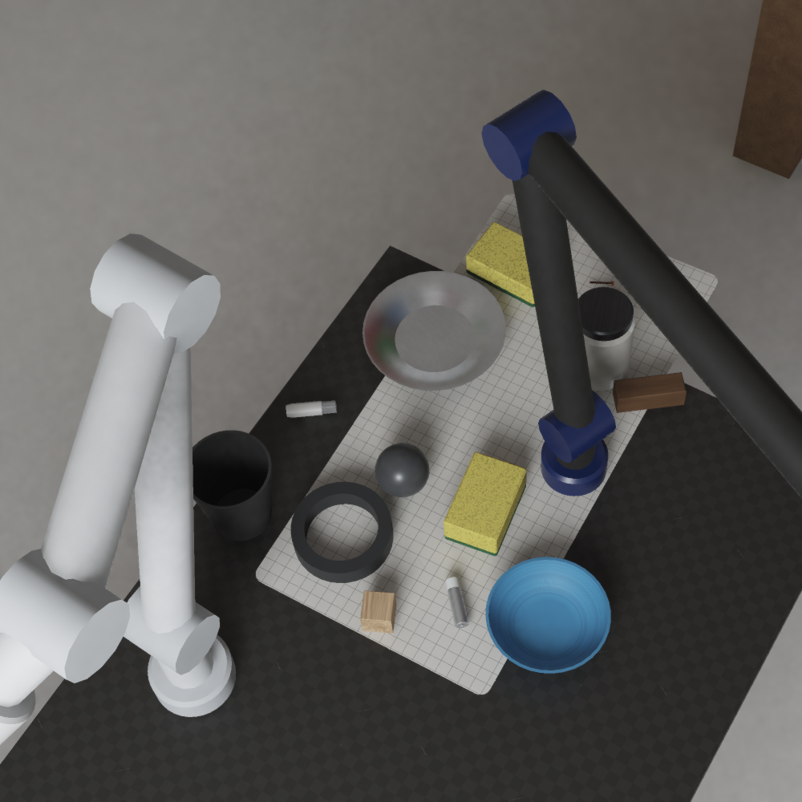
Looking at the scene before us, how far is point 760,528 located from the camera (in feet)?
5.089

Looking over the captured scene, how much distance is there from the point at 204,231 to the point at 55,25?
26.50 inches

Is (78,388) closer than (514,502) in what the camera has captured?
No

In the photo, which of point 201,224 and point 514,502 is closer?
point 514,502

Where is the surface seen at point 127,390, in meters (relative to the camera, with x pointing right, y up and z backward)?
(-0.186, 0.007, -1.037)

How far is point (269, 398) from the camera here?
9.038 feet

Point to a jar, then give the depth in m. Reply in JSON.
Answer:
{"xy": [607, 334], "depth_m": 1.549}

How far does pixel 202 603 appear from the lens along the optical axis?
1546mm

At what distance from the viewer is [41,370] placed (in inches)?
110.91

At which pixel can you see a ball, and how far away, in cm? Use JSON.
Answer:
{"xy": [402, 470], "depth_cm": 154.9}

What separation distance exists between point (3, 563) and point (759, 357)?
4.523 ft

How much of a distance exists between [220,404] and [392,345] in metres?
1.119

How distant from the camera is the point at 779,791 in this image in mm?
2337

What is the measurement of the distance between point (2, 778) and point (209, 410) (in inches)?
52.42

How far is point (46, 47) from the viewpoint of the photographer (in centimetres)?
323.7

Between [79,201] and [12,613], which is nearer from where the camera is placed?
[12,613]

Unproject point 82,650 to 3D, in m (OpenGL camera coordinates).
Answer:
(-0.205, -0.160, -0.980)

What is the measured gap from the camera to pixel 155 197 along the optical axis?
301.0 cm

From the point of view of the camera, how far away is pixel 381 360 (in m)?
1.661
